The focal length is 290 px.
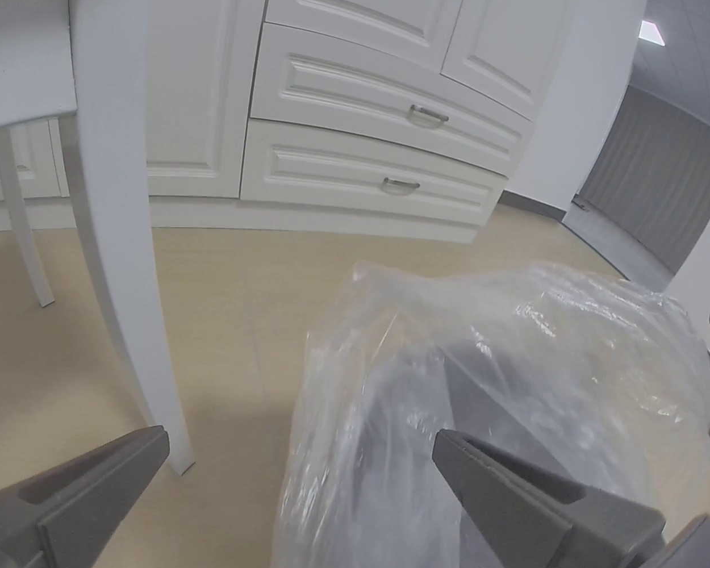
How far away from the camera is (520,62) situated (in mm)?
628

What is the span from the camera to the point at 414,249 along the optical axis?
0.862 metres

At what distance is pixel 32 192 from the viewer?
1.209ft

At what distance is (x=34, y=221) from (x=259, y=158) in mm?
548

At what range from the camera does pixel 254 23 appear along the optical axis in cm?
39.2

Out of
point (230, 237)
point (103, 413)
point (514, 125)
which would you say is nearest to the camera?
point (103, 413)

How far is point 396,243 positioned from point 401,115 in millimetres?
349

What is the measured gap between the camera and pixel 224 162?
0.539m

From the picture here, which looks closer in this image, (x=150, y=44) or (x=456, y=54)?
(x=150, y=44)

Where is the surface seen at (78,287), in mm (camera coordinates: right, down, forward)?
(-478, 4, 371)

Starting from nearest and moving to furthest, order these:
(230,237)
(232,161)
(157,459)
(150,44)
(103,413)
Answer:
(157,459) → (103,413) → (150,44) → (232,161) → (230,237)

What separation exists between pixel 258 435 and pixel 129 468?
303mm

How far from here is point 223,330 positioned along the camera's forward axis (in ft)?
1.405

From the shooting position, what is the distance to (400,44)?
512 millimetres

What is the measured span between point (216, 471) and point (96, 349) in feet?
0.828

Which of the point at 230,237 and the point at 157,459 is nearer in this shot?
the point at 157,459

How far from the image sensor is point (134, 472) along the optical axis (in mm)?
59

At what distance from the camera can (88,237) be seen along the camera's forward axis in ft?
0.281

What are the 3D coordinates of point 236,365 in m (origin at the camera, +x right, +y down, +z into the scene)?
(-0.167, 0.118, 0.389)

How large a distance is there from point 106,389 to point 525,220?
6.577ft

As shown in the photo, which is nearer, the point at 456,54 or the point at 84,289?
the point at 84,289

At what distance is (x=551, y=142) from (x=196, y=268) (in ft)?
6.759

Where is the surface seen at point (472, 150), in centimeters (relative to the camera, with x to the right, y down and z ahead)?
(32.9, -35.6, 75.2)
